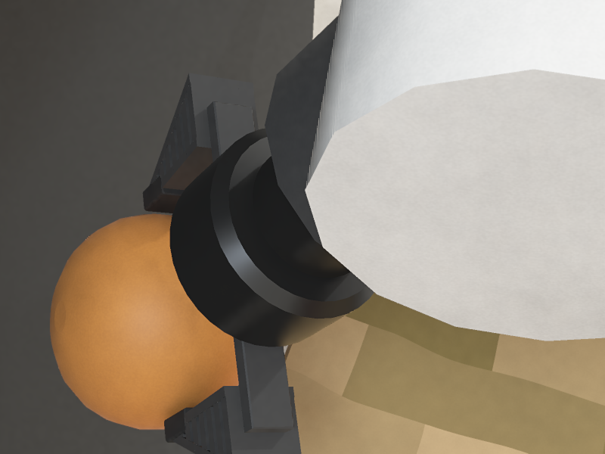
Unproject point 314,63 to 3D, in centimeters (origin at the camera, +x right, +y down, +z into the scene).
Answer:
(0.3, -4.1, 30.8)

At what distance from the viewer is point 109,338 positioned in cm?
41.5

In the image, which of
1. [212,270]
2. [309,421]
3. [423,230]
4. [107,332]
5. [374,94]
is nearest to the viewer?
[374,94]

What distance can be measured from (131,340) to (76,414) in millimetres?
337

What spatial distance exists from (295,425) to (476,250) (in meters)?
0.143

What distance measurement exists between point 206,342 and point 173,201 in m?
0.060

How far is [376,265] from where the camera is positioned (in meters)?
0.281

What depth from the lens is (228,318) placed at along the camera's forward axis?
0.374 meters

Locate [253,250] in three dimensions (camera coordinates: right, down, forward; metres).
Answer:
(-0.014, 0.007, 0.358)

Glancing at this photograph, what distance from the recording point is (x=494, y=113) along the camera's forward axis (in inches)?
9.01

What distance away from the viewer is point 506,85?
22.2 centimetres

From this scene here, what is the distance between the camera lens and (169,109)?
73.1cm

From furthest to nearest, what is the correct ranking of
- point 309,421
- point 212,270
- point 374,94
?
point 309,421, point 212,270, point 374,94

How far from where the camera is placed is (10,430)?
628mm

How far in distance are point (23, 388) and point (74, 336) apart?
0.217 metres

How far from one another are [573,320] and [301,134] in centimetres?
8.1

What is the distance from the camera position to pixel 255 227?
362mm

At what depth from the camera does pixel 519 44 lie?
0.221 m

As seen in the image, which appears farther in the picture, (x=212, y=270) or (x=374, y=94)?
(x=212, y=270)

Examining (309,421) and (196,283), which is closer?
(196,283)

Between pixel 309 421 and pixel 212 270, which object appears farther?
pixel 309 421

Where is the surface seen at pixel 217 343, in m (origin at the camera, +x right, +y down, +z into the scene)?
(-0.029, 0.040, 0.422)

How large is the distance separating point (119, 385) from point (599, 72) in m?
0.246
